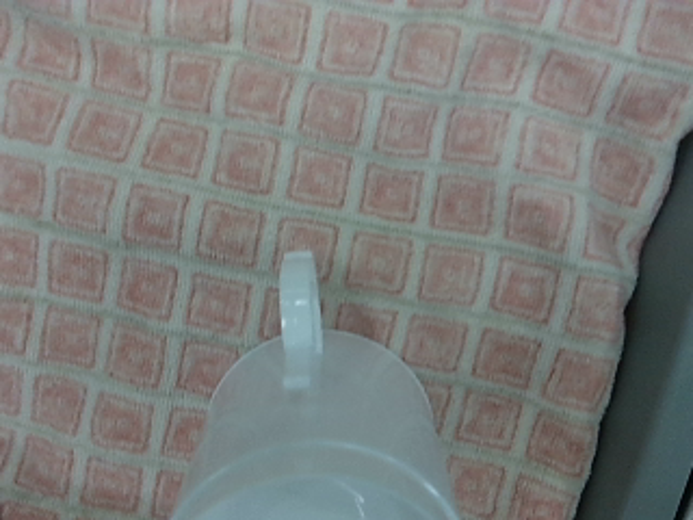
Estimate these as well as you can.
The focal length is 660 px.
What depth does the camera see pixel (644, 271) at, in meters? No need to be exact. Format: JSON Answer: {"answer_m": 0.20}
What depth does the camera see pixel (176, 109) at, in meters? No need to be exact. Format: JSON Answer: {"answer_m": 0.20}
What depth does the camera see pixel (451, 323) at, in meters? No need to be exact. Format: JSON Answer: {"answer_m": 0.20}
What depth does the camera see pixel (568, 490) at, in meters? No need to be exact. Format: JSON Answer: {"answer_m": 0.20}
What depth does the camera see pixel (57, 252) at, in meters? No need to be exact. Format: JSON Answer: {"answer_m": 0.20}
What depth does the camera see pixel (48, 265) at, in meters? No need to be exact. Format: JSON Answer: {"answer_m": 0.20}
